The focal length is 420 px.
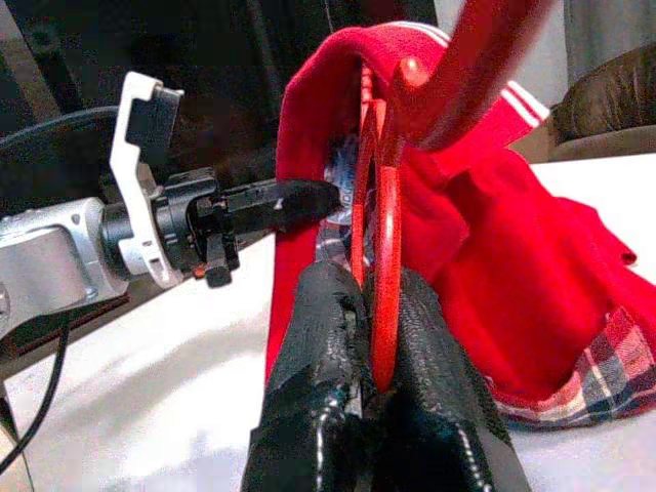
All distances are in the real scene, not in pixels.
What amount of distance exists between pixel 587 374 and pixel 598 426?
3.6 centimetres

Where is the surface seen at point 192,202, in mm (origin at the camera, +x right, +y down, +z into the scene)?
(-75, -21, 230)

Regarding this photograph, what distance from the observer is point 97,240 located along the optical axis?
23.5 centimetres

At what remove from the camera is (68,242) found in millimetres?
226

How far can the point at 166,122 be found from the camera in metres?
0.221

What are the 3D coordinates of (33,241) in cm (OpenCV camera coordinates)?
(-14.9, 0.0, 21.2)

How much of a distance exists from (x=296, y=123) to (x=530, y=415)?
0.627 ft

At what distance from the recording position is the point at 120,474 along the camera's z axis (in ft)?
0.981

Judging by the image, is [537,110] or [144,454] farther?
[144,454]

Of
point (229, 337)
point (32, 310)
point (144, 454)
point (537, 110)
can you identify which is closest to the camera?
point (537, 110)

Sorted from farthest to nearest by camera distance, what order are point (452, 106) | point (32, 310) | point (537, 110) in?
point (32, 310)
point (537, 110)
point (452, 106)

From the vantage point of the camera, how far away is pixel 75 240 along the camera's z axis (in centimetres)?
22.7

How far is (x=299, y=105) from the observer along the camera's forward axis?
8.40 inches

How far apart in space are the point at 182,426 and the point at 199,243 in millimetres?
170

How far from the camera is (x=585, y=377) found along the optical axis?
0.642 feet

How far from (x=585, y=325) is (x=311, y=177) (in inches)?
6.13

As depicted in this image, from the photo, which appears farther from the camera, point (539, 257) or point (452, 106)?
point (539, 257)

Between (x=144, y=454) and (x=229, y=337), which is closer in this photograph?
(x=144, y=454)

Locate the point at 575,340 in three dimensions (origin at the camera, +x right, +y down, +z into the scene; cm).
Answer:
(11.3, 4.5, 19.1)

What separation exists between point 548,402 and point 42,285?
0.864ft

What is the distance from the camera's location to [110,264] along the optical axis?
0.795 ft

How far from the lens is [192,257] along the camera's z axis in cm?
23.5

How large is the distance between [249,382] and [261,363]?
0.96 inches
